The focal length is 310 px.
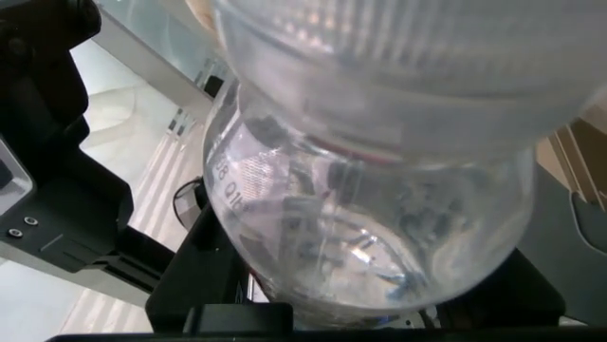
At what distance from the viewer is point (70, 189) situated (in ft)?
0.695

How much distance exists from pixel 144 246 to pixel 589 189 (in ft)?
3.897

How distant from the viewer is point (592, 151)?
2.663 ft

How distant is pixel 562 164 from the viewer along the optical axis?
89.0 cm

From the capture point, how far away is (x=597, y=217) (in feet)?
3.265

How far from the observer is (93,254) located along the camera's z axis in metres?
0.237

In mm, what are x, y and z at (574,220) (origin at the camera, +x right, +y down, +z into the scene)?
(927, 178, 1032)

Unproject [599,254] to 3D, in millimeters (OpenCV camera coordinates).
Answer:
(918, 263, 935)

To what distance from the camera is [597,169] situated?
0.851 metres

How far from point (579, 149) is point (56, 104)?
1086mm

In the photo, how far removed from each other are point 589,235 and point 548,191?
0.636 ft

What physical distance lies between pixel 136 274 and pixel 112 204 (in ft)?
0.242

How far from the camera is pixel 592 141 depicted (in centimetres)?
78.6

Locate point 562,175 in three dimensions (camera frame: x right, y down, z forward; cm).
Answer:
(79.6, 2.0, 92.6)

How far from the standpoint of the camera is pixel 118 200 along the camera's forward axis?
23.6 cm

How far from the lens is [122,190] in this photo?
0.239 metres

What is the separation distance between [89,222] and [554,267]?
1.286 m
